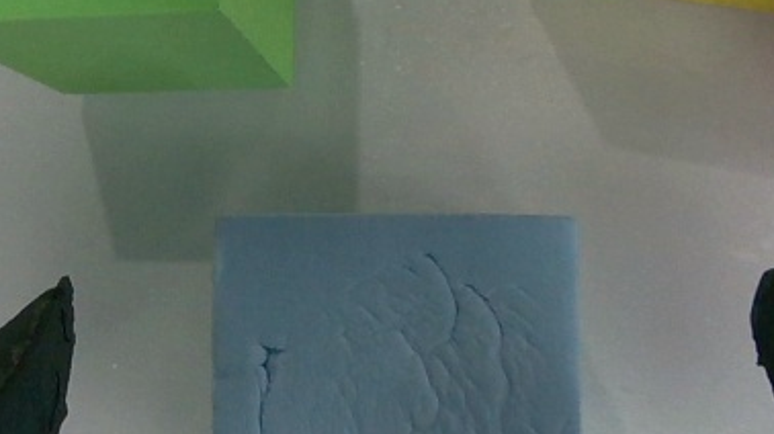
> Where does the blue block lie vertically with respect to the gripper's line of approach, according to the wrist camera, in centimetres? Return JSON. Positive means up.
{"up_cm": -3.2}
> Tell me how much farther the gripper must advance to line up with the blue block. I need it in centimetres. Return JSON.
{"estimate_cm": 1.3}
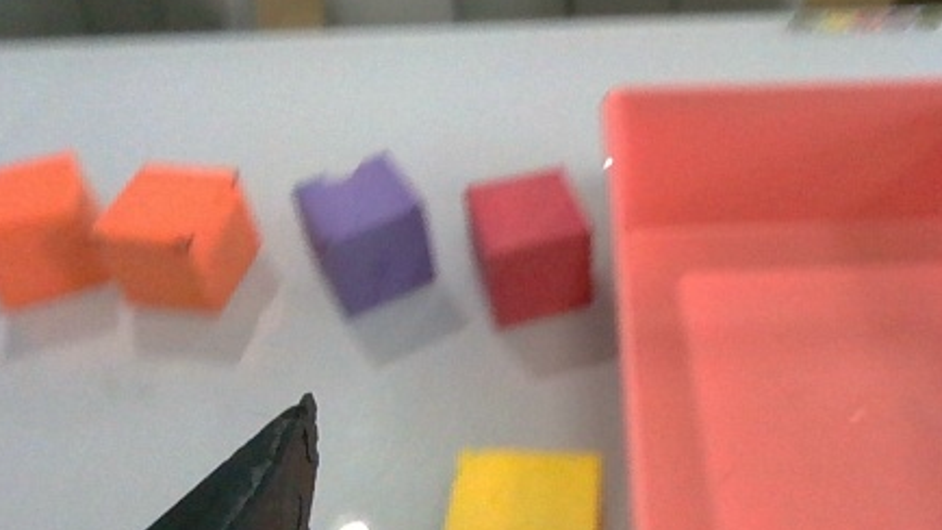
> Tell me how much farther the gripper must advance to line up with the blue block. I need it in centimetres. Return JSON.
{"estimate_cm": 34.2}
